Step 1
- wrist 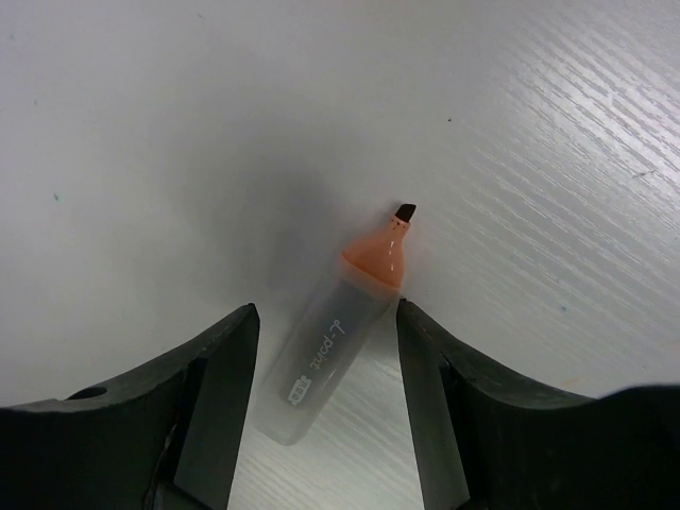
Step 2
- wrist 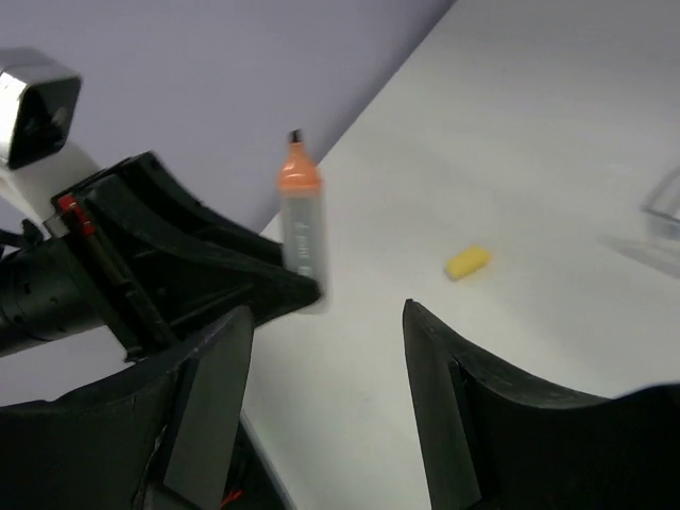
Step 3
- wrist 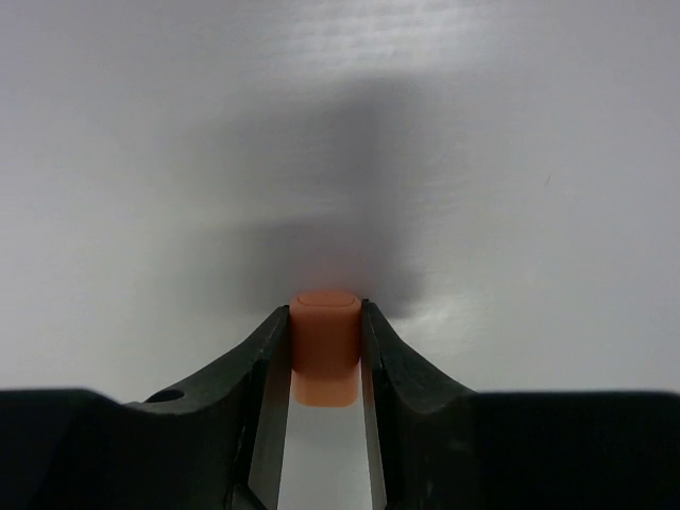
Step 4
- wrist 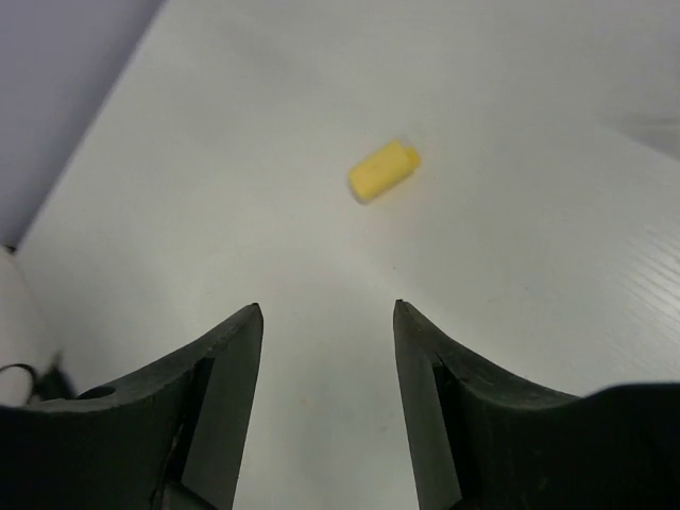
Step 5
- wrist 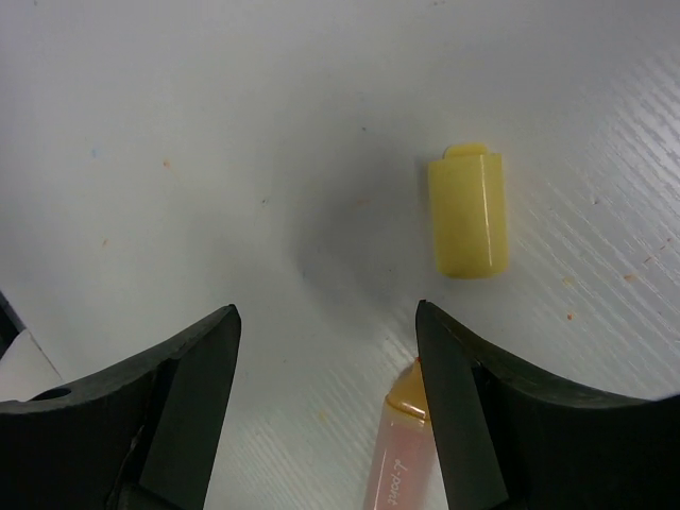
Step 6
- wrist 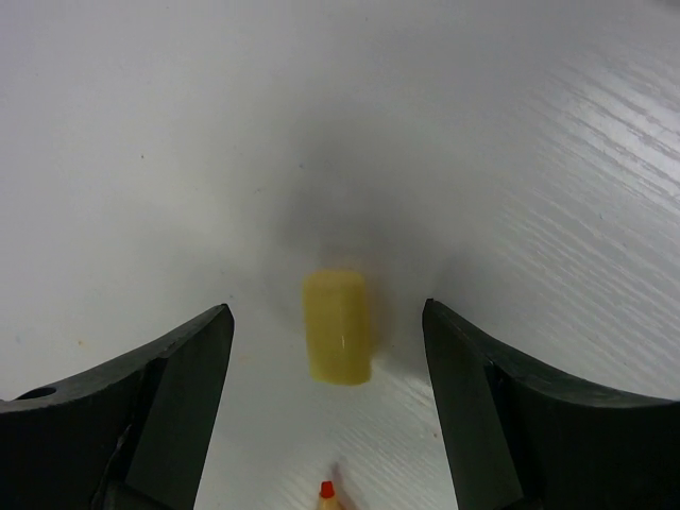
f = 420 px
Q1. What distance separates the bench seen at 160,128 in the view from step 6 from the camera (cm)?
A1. 17.9

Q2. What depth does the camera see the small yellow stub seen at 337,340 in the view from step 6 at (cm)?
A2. 15.6

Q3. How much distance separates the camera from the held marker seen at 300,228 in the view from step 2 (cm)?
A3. 21.6

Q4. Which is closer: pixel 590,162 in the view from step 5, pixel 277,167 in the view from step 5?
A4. pixel 590,162 in the view from step 5

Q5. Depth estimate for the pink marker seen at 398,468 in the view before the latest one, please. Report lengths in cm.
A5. 17.0

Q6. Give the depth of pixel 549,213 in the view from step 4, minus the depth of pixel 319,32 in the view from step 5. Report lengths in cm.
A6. 7.5

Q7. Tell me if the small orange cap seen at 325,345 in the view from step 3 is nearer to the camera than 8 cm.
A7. No.

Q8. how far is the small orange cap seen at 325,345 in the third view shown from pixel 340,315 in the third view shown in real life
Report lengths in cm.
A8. 1.1

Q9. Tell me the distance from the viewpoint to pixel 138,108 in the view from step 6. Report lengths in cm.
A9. 18.1

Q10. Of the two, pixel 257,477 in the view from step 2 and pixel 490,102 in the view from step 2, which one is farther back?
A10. pixel 490,102 in the view from step 2

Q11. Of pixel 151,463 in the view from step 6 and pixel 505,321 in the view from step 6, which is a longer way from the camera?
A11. pixel 505,321 in the view from step 6

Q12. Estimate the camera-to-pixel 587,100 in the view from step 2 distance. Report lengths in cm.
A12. 46.4

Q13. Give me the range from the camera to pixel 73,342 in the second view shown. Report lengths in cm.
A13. 62.4

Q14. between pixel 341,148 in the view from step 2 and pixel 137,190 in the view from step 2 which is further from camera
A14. pixel 341,148 in the view from step 2

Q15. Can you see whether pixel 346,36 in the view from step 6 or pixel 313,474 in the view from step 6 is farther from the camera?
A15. pixel 313,474 in the view from step 6

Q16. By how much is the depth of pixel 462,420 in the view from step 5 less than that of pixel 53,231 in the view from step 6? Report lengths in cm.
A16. 11.9

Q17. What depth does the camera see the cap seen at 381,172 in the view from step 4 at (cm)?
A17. 27.2

